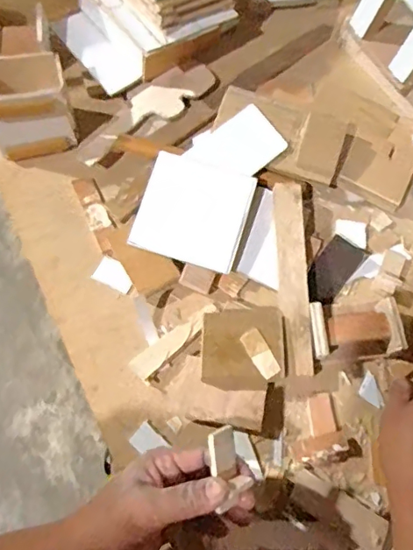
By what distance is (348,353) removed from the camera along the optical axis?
1.570 feet

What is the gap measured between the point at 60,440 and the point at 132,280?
2.848 feet

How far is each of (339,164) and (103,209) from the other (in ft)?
0.807

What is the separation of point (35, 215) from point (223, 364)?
24.6 centimetres

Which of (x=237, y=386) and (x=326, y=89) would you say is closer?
(x=237, y=386)

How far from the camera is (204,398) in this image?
447mm

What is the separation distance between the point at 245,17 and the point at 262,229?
0.278 metres

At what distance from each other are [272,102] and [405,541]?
40.5 cm

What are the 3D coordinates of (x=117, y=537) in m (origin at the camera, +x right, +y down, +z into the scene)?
(-0.060, 0.176, 0.344)

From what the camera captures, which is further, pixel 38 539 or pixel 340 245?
pixel 340 245

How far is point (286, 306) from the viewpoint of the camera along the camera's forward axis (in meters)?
0.473

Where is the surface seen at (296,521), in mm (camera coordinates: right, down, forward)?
(74, 203, 425)

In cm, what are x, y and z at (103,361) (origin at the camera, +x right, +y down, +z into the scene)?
(-9.5, 8.0, 47.3)

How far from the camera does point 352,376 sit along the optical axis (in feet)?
1.565

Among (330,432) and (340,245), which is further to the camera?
(340,245)

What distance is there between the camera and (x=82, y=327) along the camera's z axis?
1.591 feet

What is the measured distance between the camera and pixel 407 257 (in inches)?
20.18

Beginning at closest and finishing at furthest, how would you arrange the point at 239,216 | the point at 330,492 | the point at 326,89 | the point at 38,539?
the point at 38,539 → the point at 330,492 → the point at 239,216 → the point at 326,89

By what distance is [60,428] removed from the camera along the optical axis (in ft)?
4.005

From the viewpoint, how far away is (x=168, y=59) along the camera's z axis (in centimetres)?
57.1

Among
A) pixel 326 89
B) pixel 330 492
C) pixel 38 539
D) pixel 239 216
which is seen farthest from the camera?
pixel 326 89

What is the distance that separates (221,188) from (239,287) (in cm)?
9.9

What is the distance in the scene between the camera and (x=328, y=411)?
46.2 centimetres
